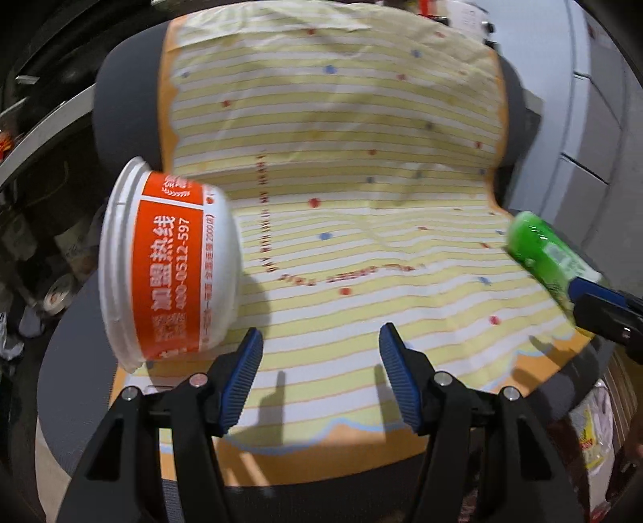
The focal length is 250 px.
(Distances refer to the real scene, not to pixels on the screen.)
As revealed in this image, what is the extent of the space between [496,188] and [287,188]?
43.8 centimetres

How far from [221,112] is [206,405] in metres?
0.329

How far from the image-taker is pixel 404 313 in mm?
194

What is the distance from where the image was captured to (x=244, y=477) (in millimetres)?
104

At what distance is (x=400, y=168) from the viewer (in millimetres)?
339

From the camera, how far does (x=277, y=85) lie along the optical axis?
0.815 feet

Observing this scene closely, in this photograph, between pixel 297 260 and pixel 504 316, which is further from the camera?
pixel 297 260

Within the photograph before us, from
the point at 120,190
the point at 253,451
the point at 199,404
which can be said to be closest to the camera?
the point at 199,404

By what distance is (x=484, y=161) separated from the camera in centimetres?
35.9

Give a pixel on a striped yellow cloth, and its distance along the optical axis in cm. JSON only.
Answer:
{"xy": [342, 160], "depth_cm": 31.9}

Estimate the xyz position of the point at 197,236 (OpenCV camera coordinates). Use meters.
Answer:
(-0.061, -0.017, 0.111)

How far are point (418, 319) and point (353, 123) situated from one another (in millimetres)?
256

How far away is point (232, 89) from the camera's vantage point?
0.243 metres

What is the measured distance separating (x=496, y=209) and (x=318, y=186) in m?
0.355

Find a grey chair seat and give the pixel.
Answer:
(72, 362)

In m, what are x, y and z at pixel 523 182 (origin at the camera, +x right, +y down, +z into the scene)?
(0.634, -0.279, 0.544)

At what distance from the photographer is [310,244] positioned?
27.8 centimetres

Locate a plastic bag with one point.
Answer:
[594, 426]

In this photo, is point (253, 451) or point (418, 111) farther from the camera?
point (418, 111)

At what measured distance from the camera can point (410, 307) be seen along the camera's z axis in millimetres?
198
